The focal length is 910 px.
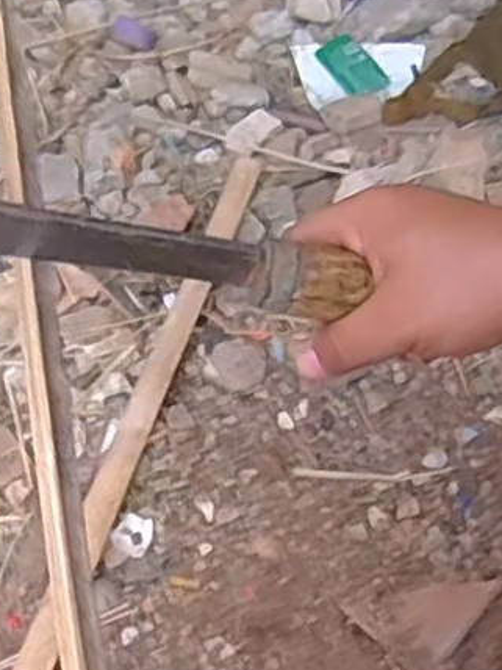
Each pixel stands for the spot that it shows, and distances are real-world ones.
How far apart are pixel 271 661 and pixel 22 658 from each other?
0.202 m

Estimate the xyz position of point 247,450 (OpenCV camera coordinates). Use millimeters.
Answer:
(-1, 108, 873)

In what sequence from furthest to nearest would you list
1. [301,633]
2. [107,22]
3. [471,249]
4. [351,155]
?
[107,22] → [351,155] → [301,633] → [471,249]

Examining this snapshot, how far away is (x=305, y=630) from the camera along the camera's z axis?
2.609ft

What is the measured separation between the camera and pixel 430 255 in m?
0.366

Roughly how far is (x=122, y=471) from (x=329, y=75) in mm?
550

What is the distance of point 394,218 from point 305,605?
515 mm

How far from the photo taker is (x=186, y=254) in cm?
37.7

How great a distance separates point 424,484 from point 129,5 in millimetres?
724

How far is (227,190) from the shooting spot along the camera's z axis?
1.011 metres

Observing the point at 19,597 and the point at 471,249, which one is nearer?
the point at 471,249

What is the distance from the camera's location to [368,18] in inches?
44.45

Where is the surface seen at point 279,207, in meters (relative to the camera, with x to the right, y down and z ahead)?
(0.033, -0.142, 1.009)

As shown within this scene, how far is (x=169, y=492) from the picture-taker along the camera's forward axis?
0.857m

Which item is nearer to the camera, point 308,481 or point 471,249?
point 471,249

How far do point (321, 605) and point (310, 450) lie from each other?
14.4 cm

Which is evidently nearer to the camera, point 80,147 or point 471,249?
point 471,249

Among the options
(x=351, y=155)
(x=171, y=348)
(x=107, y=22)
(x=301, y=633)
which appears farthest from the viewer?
(x=107, y=22)

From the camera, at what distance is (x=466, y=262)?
14.11 inches

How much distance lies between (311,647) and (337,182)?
50.3 centimetres

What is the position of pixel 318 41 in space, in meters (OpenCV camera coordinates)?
(0.088, -0.382, 1.166)

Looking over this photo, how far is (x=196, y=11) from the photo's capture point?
3.828 feet

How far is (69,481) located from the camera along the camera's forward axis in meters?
0.350
